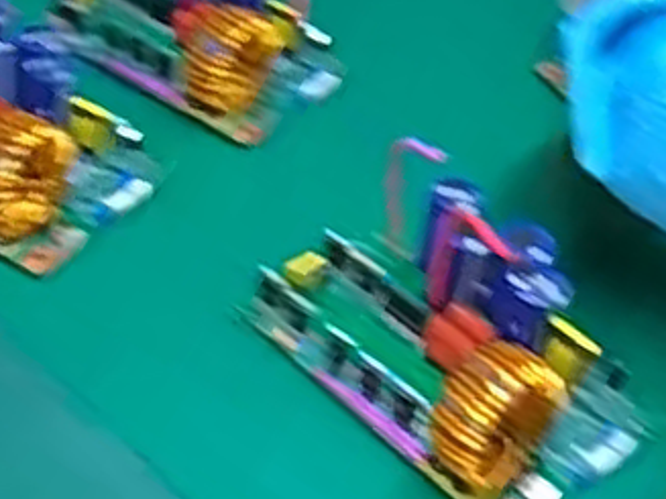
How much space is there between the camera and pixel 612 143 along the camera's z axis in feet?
2.235

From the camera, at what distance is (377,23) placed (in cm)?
95.9

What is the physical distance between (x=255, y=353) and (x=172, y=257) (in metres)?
0.081

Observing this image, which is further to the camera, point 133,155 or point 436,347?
point 133,155

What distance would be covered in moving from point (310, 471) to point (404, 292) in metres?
0.120

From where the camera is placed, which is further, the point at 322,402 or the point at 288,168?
the point at 288,168

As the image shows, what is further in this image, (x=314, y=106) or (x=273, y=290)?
(x=314, y=106)

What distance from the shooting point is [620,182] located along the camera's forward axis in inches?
26.57

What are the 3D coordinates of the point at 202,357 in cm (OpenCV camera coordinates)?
(-6.7, 5.6, 66.7)

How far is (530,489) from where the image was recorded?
25.09 inches

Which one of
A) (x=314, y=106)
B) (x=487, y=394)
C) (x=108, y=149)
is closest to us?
(x=487, y=394)

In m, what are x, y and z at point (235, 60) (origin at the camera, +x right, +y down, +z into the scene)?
(-0.060, -0.117, 0.792)

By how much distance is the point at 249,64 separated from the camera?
2.613 ft

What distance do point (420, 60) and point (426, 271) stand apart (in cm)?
28.4

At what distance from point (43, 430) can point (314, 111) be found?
0.319 m

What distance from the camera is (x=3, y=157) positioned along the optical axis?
67.9 cm

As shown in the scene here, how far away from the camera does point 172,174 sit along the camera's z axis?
76.4 cm

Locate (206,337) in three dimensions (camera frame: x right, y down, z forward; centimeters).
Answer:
(-6.6, 4.6, 67.7)

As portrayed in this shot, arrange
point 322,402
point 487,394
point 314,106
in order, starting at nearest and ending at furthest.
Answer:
point 487,394
point 322,402
point 314,106

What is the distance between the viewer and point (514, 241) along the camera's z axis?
27.34 inches

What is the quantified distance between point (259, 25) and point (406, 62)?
6.30 inches

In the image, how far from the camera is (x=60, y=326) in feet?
2.201

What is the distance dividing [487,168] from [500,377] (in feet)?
0.908
